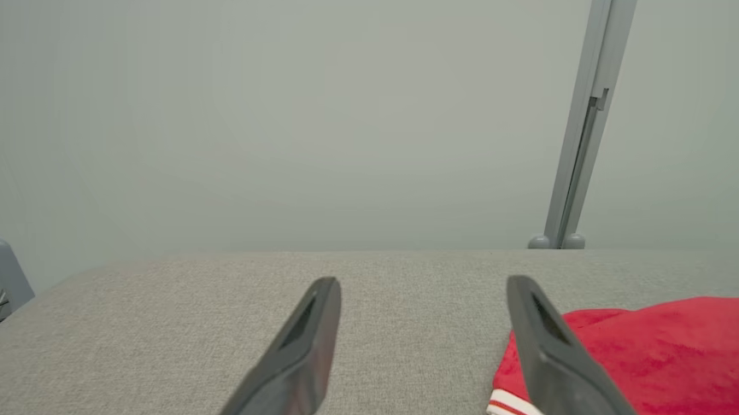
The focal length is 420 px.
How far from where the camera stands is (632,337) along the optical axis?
0.240m

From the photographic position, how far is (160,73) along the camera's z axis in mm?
676

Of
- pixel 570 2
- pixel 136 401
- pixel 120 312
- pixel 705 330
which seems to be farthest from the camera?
pixel 570 2

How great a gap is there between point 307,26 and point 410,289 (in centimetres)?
44.0

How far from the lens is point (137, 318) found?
35.8cm

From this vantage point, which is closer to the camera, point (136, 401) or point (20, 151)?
point (136, 401)

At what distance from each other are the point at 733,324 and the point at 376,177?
551 millimetres

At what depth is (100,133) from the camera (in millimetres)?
714

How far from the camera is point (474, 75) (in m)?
0.646

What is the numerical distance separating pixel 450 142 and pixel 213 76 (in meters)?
0.367

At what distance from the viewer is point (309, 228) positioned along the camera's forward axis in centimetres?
75.9

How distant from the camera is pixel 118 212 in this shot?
764mm

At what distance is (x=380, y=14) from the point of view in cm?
62.6

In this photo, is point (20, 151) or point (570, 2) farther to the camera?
point (20, 151)

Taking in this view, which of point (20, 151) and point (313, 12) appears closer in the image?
point (313, 12)

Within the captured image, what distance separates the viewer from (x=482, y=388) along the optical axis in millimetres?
254

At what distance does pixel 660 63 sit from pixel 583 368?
74.4 centimetres

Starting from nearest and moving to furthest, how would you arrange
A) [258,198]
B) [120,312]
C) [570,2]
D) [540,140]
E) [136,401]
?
[136,401]
[120,312]
[570,2]
[540,140]
[258,198]

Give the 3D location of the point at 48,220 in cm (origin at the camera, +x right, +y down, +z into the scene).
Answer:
(-53.8, 2.5, 77.5)

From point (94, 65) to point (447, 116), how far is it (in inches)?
20.35

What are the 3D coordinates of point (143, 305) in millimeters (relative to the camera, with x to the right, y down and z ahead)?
(-192, 85, 379)

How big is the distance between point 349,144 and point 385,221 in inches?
5.72

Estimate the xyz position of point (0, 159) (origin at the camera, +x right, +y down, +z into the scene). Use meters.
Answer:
(-0.577, -0.074, 0.736)
